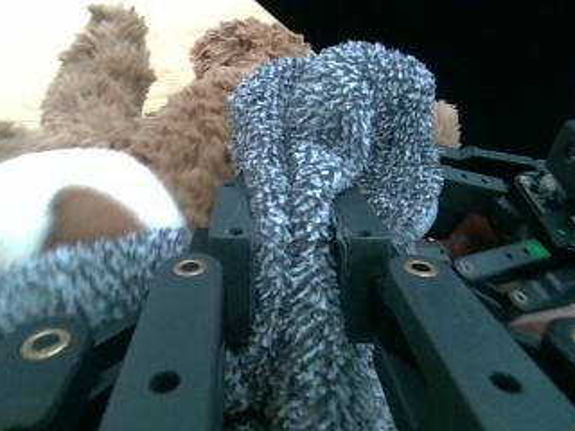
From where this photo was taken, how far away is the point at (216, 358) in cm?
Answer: 5.5 centimeters
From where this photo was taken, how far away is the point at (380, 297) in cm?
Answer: 8.2 centimeters
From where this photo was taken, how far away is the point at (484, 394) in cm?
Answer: 5.1 centimeters
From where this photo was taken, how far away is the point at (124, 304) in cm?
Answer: 9.0 centimeters
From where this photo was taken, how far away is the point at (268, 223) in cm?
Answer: 9.0 centimeters
